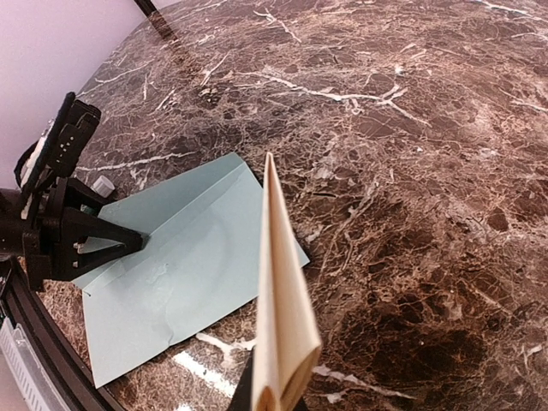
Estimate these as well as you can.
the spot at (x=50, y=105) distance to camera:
56.8 centimeters
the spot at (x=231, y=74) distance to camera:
33.5 centimeters
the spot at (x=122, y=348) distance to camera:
21.2 centimeters
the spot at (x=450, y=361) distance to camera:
12.9 centimeters
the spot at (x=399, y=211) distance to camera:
18.4 centimeters
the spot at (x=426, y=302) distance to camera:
15.2 centimeters
